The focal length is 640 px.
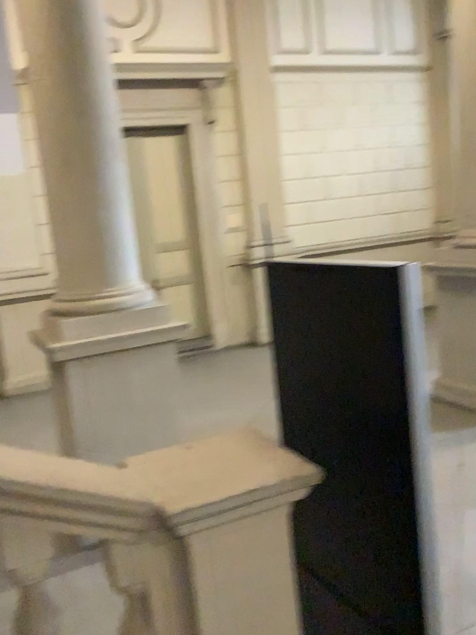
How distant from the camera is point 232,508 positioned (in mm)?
1650

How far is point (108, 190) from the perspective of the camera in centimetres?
405

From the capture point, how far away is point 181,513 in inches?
63.1

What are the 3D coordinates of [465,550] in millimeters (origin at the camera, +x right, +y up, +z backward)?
(1267, -1296, -3606)

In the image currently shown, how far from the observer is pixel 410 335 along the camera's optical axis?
1.69 metres

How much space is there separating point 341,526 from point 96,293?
2495 millimetres

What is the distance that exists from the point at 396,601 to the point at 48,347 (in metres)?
2.65

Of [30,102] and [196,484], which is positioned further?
[30,102]

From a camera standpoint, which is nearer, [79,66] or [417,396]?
[417,396]

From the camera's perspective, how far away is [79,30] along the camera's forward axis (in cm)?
388

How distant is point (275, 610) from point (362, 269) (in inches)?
39.1

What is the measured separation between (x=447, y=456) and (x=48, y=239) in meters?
3.24

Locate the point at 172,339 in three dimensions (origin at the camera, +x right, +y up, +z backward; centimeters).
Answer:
(-43, -14, -422)

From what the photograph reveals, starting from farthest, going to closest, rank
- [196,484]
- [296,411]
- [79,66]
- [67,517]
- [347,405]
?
[79,66]
[296,411]
[347,405]
[196,484]
[67,517]

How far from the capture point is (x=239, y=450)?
1927 mm

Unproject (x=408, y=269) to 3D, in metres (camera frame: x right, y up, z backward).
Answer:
(0.45, 0.13, -1.70)

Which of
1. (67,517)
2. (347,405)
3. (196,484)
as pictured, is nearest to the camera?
(67,517)

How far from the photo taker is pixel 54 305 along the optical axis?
4.09 metres

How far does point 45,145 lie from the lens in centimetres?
395

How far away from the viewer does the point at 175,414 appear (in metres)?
4.38

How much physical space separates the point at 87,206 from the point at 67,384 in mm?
1121

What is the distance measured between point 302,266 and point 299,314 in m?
0.17

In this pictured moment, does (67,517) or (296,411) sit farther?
(296,411)
